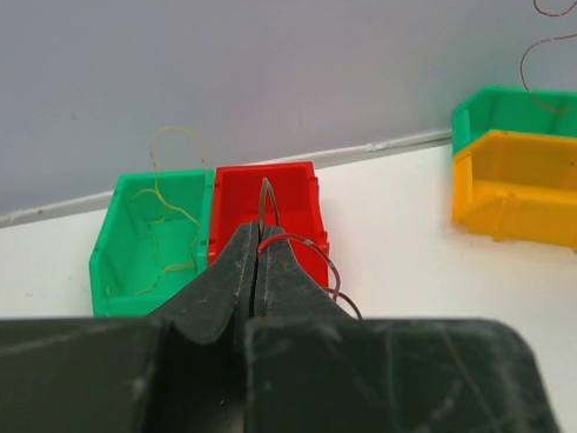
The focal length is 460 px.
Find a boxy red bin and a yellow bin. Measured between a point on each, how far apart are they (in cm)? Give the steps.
Boxy red bin: pixel (294, 181), depth ≈ 56.4 cm
Yellow bin: pixel (527, 170), depth ≈ 59.8 cm
Difference across the image ≈ 30.6 cm
Depth difference = 59.8 - 56.4 = 3.4 cm
Total distance = sqrt(difference across the image^2 + depth difference^2) = sqrt(30.6^2 + 3.4^2) = 30.8 cm
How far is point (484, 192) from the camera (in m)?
0.612
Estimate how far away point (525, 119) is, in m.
0.680
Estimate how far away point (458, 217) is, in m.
0.551
